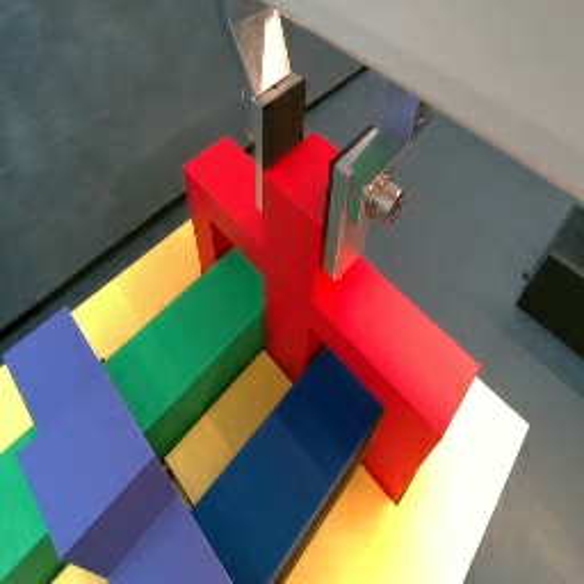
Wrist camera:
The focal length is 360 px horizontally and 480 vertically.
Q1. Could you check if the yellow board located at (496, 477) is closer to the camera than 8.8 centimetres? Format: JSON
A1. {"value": false}

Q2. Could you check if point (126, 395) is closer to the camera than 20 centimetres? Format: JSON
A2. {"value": true}

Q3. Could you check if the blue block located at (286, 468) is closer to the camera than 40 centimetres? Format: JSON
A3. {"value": true}

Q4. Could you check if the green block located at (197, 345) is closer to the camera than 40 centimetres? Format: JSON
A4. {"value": true}

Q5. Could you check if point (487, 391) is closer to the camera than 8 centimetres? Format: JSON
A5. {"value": false}

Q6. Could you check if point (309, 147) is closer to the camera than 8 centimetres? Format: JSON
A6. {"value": false}

